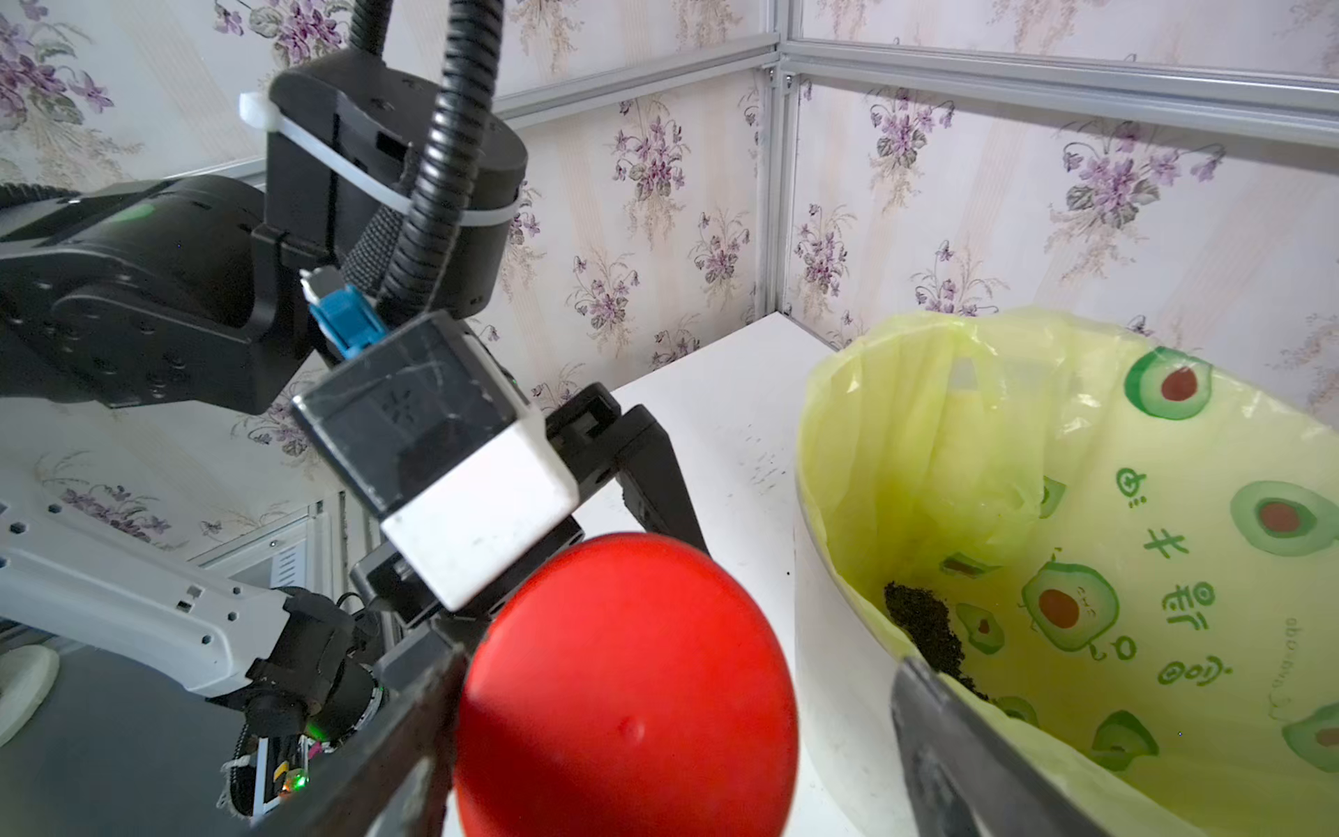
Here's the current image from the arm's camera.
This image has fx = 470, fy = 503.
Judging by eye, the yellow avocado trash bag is 309 millimeters from the camera.
